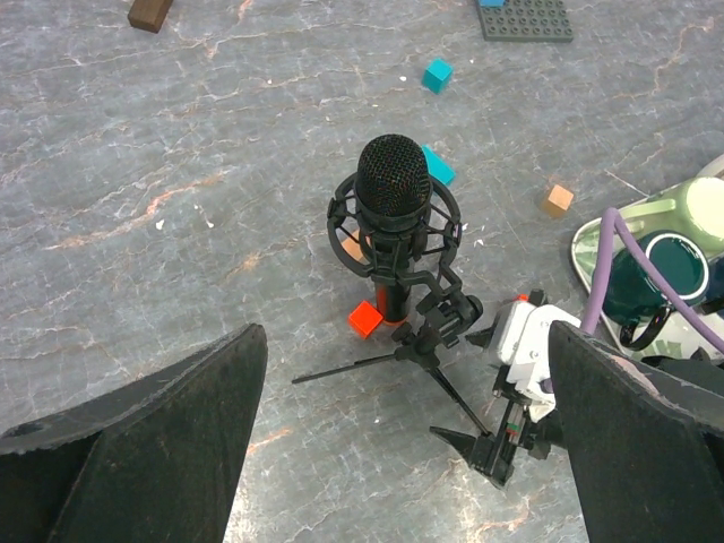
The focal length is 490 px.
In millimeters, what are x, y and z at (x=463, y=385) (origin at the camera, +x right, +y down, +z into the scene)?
(103, 115, 485)

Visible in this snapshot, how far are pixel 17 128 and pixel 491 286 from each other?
0.512 metres

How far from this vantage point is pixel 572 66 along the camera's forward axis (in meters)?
0.630

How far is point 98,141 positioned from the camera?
1.739 ft

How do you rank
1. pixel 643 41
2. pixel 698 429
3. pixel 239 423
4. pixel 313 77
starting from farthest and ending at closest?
pixel 643 41
pixel 313 77
pixel 239 423
pixel 698 429

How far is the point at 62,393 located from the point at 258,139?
0.307 metres

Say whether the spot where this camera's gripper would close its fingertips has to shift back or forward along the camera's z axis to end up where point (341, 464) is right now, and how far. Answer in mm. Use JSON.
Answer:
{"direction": "forward", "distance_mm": 304}

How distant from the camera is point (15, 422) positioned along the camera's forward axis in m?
0.442

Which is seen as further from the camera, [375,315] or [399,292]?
[375,315]

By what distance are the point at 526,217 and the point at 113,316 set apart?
1.441 feet

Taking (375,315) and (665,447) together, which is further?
(375,315)

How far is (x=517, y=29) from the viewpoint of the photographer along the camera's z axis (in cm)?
63.0

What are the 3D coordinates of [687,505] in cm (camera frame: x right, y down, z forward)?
(5.0, 3.6, 7.0)

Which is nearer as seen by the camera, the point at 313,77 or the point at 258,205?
the point at 258,205

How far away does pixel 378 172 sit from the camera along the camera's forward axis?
28.5 cm

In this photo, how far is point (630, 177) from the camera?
58.5cm

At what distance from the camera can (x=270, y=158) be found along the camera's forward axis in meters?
0.543

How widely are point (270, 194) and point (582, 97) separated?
42.0 cm

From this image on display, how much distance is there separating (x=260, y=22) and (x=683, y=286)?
556mm

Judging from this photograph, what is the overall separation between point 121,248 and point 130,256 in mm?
12

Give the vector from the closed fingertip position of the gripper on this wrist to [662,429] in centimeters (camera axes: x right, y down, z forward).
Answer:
(3.7, 0.7, -7.2)

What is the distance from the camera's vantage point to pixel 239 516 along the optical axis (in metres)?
0.433

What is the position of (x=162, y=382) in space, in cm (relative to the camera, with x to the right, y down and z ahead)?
(-4.0, 2.2, 10.2)

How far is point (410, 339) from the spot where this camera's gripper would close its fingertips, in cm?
30.6

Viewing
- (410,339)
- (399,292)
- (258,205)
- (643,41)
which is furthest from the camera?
(643,41)

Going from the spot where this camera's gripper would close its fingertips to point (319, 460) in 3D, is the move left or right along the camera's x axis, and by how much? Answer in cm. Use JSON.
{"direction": "left", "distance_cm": 5.1}

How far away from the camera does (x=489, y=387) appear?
48.7 centimetres
